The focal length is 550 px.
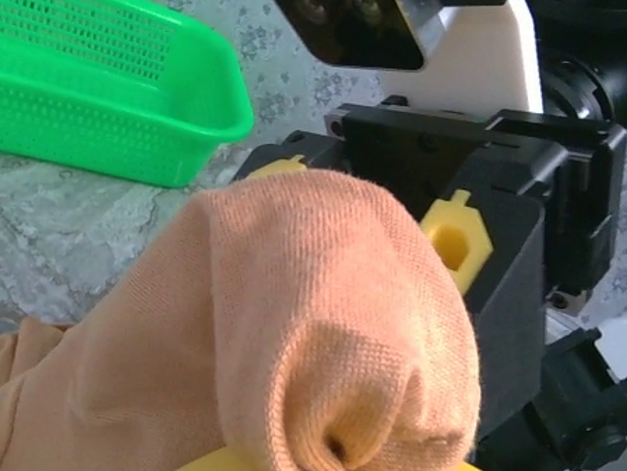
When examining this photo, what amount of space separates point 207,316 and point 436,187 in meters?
0.092

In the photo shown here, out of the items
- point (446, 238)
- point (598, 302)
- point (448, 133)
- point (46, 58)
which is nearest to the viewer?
point (446, 238)

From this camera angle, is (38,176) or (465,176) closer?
(465,176)

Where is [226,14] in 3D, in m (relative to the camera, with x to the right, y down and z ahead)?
(-0.113, -0.287, 0.717)

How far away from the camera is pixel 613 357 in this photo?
0.396 m

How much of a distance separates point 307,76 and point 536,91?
594 mm

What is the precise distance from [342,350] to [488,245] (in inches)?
2.70

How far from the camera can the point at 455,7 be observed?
5.25 inches

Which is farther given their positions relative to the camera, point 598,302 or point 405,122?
point 598,302

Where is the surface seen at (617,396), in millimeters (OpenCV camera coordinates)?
(218, 115, 384)

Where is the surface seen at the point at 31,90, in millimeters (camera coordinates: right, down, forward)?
(-224, -115, 436)

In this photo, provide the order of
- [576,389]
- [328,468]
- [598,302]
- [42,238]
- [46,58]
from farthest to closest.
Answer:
[598,302] > [46,58] > [42,238] > [576,389] > [328,468]

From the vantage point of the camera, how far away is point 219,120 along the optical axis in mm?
586

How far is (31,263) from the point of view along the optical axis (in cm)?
42.9

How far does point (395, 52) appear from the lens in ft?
0.468

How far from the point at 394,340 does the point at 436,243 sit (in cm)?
7.0

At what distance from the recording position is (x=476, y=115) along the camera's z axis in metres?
0.164

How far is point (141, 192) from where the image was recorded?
552mm

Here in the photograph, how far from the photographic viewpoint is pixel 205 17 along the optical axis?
0.729 meters

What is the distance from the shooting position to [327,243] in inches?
2.56

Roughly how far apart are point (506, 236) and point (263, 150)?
8.8cm

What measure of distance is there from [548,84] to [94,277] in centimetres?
37.9

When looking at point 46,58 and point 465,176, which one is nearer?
point 465,176
